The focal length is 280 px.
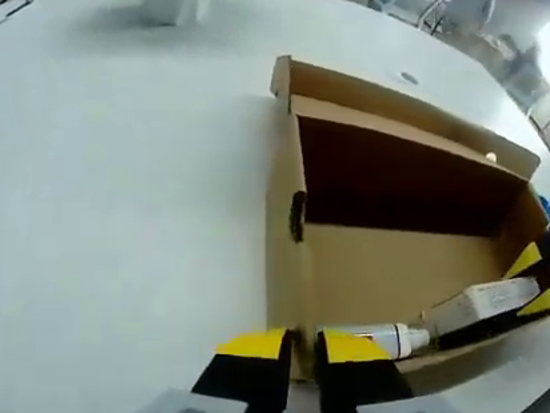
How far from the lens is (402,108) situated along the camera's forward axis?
0.323 m

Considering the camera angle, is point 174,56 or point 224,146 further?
point 174,56

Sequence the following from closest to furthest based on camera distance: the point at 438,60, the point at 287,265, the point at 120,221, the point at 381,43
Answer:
the point at 287,265 < the point at 120,221 < the point at 381,43 < the point at 438,60

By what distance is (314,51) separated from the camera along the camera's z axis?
441mm

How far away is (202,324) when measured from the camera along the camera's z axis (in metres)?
0.178

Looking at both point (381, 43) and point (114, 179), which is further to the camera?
point (381, 43)

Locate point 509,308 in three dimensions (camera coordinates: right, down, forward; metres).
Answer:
(0.184, 0.084, 0.156)

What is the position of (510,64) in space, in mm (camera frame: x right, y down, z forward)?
(2369, -1462, 1841)

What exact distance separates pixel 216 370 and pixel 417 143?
188 mm

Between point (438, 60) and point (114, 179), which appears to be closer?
point (114, 179)

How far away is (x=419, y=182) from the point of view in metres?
0.213

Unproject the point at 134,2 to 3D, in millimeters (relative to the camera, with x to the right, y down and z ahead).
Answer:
(-340, -457, 457)

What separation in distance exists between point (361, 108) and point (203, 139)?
0.631 feet

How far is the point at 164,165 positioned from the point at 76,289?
13.4 centimetres

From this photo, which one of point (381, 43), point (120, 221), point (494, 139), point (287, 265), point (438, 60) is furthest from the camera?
point (438, 60)

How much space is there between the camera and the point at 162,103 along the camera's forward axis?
28.6 centimetres

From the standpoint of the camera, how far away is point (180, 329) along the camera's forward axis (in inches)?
6.78

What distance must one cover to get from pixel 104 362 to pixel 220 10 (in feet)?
2.019

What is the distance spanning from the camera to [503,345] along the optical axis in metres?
0.202

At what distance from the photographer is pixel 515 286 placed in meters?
0.169

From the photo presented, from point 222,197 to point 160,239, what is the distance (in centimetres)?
6.4

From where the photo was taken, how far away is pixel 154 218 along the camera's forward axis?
212 millimetres

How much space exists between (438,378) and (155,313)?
0.233 meters
